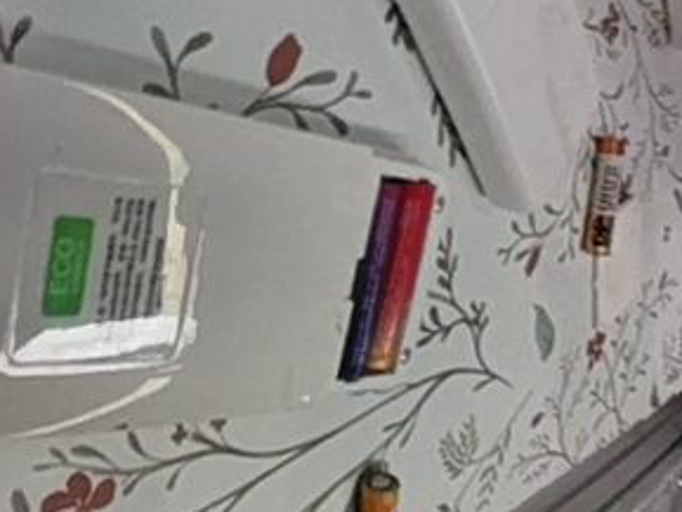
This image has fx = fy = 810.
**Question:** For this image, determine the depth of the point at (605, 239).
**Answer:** approx. 282 mm

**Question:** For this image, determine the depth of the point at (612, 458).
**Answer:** approx. 380 mm

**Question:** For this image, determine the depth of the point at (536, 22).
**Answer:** approx. 193 mm

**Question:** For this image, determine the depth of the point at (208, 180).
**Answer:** approx. 127 mm

